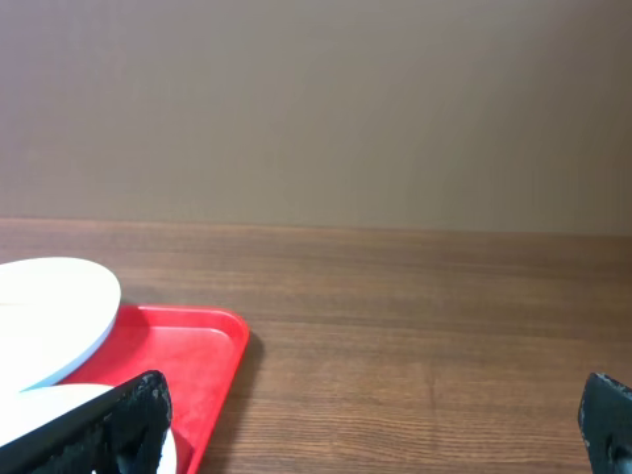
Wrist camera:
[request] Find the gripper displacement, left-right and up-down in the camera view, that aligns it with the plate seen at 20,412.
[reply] 9.4 inches to the left and 6.1 inches down
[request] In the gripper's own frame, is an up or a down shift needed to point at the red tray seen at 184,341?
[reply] down
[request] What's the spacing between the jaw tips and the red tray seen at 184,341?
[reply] 13.4 inches
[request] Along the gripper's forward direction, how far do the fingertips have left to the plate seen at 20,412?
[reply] 5.3 inches
